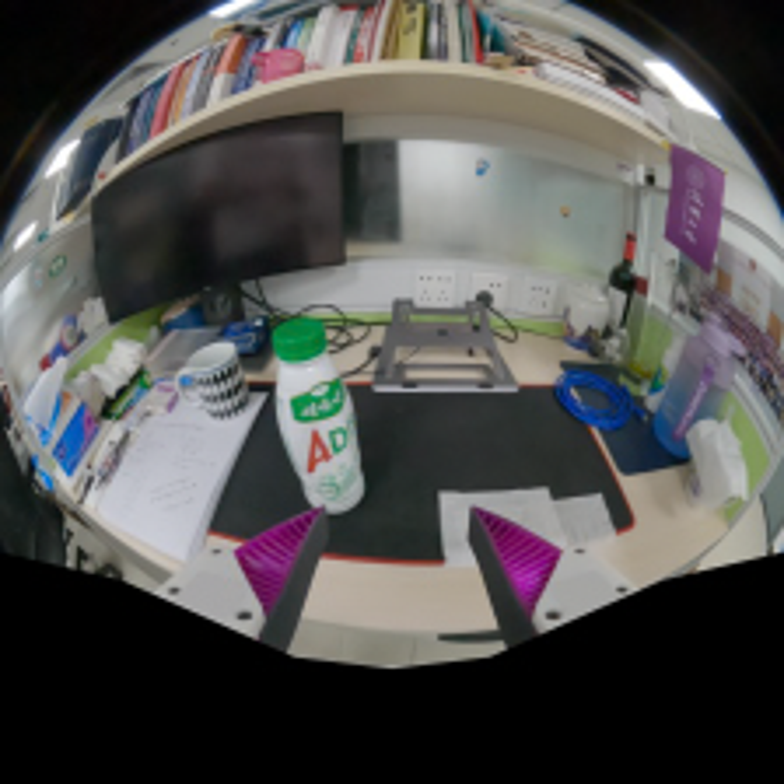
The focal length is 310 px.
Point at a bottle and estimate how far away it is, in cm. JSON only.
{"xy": [320, 414], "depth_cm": 22.7}
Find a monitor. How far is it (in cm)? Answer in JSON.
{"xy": [218, 218], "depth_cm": 42.2}
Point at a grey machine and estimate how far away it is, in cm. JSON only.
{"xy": [442, 337], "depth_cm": 53.5}
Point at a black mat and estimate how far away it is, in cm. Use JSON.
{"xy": [456, 463], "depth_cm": 36.1}
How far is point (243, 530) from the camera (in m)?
0.283
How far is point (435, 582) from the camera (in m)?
0.247
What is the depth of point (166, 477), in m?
0.314
